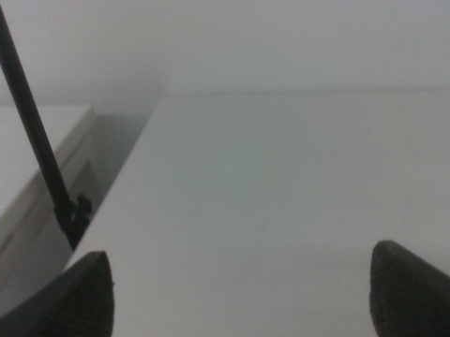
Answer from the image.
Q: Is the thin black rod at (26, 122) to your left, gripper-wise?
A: Yes
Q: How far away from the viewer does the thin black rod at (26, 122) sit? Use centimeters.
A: 45.9 cm
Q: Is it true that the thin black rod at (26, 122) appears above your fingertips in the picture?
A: Yes
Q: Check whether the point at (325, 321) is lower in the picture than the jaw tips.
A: Yes
